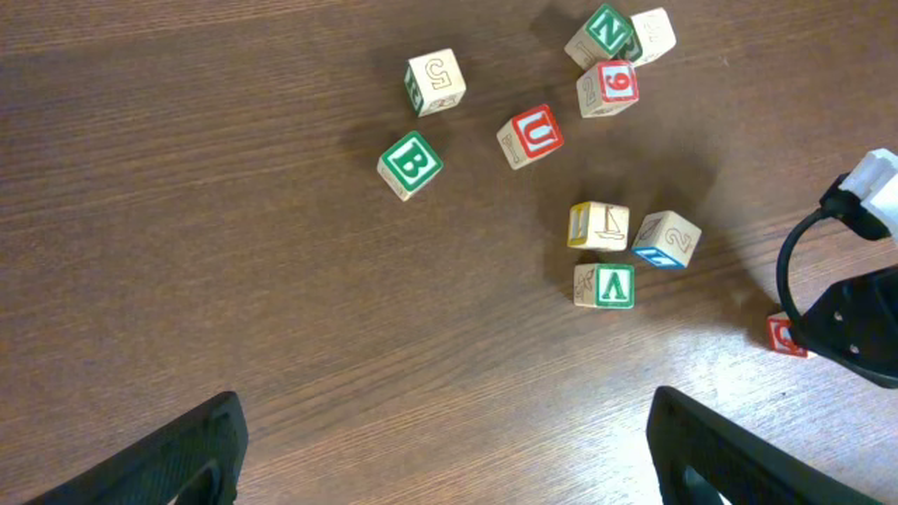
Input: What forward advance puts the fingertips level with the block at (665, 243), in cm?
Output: 22.3 centimeters forward.
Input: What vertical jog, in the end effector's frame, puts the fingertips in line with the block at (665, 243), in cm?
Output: 6.3 centimeters down.
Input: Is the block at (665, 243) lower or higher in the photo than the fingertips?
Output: Higher.
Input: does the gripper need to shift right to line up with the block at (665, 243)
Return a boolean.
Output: True
